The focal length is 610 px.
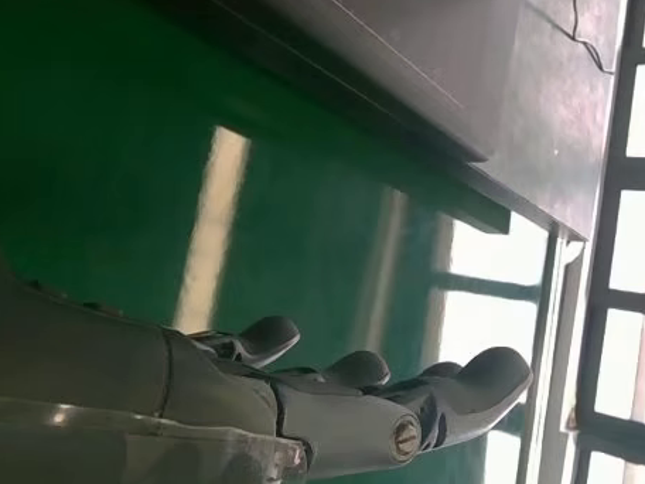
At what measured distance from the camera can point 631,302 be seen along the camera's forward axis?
2719 millimetres

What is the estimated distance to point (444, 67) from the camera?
0.376 m

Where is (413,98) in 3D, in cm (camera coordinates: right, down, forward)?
(5.5, -8.6, 35.9)

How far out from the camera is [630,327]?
2.698 metres

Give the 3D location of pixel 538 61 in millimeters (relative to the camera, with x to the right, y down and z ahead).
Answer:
(208, -174, 565)

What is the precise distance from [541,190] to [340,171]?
0.882 feet

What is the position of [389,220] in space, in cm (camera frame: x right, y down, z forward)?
(5.4, -1.7, 47.5)

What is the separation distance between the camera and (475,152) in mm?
428

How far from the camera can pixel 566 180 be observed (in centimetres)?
64.7

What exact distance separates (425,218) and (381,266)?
6.7cm

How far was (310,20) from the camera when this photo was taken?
11.41 inches

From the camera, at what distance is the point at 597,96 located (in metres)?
0.698

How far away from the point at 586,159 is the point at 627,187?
2.439 m

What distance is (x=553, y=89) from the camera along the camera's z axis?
0.599 m

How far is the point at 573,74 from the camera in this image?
0.634 m
